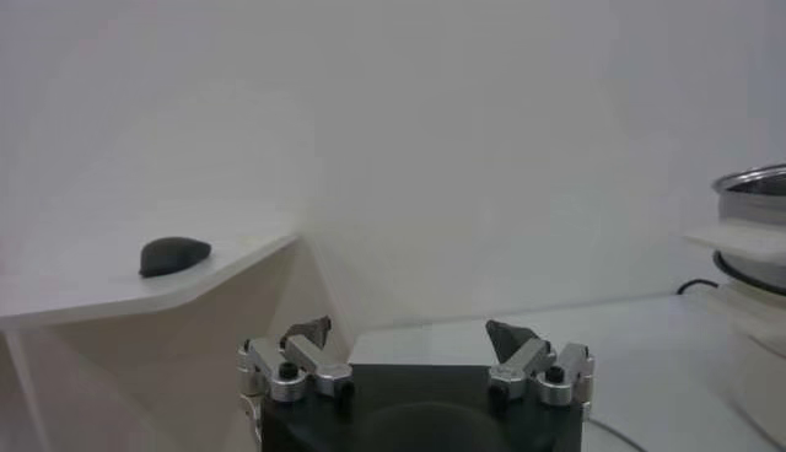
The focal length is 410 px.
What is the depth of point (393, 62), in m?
0.636
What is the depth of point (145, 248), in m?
0.484
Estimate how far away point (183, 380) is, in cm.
79.4
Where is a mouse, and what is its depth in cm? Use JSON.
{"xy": [173, 254], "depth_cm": 48.3}
